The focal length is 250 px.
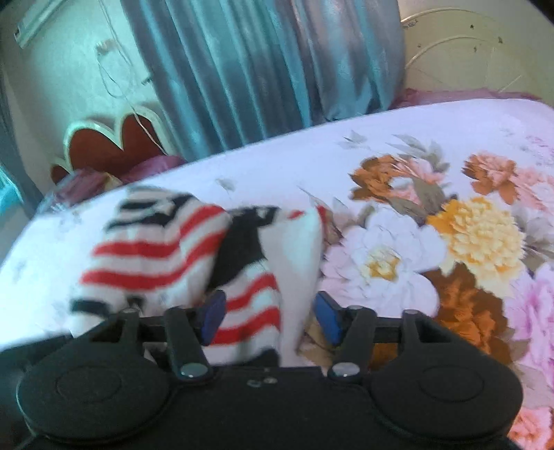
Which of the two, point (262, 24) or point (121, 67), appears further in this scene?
point (121, 67)

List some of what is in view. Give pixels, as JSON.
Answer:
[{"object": "garment", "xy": [155, 252]}]

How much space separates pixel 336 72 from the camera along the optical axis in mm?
1121

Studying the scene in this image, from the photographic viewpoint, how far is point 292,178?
36.2 centimetres

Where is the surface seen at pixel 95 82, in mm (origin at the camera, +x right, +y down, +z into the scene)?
(-1212, -1059, 1236)

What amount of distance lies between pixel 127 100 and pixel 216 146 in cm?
71.6

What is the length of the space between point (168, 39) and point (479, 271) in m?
1.646

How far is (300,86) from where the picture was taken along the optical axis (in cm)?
121.0

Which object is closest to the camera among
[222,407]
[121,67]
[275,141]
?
[222,407]

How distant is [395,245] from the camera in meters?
0.220

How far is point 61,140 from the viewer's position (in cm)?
149.0

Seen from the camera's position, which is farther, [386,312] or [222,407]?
[386,312]

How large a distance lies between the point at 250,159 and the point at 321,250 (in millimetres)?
275

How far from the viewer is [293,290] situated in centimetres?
20.8

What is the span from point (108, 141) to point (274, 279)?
1.866m

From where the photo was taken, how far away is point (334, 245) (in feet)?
0.814

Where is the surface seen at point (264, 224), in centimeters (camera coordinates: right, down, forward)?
(-0.7, -1.2, 28.1)

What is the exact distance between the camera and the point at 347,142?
1.290ft
